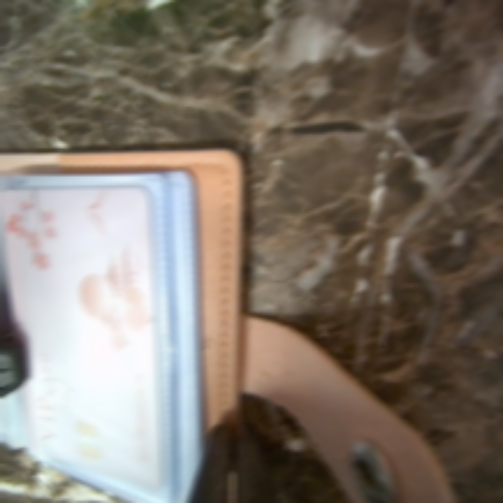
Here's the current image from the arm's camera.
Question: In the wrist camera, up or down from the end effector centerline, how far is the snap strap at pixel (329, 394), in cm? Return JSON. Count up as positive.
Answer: {"up_cm": 2.0}

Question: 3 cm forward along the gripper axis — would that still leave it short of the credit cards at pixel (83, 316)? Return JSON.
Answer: {"value": false}

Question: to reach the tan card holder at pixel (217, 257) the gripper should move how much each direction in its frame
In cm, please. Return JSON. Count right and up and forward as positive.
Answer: {"right_cm": -0.2, "up_cm": 5.0, "forward_cm": 1.3}

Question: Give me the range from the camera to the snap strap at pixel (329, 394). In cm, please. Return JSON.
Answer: {"value_cm": 8.3}

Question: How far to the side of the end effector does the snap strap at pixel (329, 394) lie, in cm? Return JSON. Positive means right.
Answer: {"right_cm": 2.7}

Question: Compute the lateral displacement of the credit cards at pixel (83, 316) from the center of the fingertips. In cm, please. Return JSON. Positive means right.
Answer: {"right_cm": -4.3}

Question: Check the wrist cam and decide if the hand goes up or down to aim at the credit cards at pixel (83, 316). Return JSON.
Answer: {"value": "up"}

